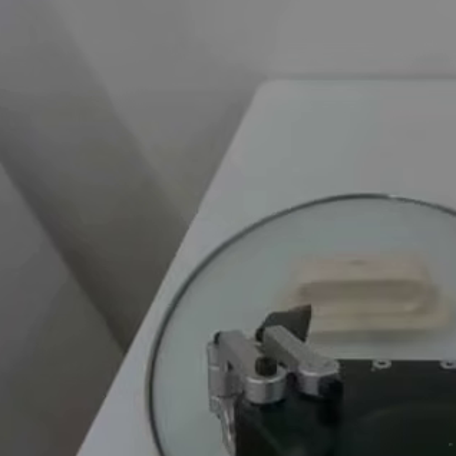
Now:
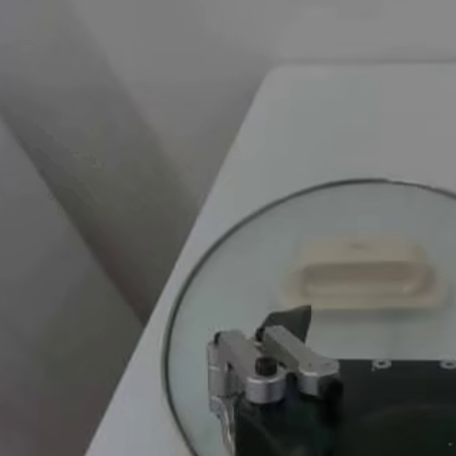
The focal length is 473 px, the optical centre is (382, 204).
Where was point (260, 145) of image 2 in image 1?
[252, 159]
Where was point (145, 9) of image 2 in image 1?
[136, 20]
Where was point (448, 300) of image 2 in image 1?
[451, 319]
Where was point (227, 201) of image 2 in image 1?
[217, 216]
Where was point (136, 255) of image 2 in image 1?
[118, 275]
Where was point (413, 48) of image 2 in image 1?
[409, 64]
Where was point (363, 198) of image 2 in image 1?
[360, 214]
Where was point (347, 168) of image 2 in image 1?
[343, 183]
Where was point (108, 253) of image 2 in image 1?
[88, 272]
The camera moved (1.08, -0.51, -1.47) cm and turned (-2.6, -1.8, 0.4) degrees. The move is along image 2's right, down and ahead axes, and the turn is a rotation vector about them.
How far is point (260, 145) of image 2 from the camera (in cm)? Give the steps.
In image 1: (252, 159)
Lens distortion: small
Corrected for the turn = (252, 159) rotated by (2.6, 1.8, -0.4) degrees = (267, 139)
Disparity in x = 267 − 260 = 7 px, too small to triangulate
Estimated depth ≈ 50.1 cm
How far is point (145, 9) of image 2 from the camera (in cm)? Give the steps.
In image 1: (136, 20)
Lens distortion: small
Corrected for the turn = (136, 20) rotated by (2.6, 1.8, -0.4) degrees = (149, 0)
Disparity in y = 0 − 9 = -9 px, too small to triangulate
Estimated depth ≈ 58.3 cm
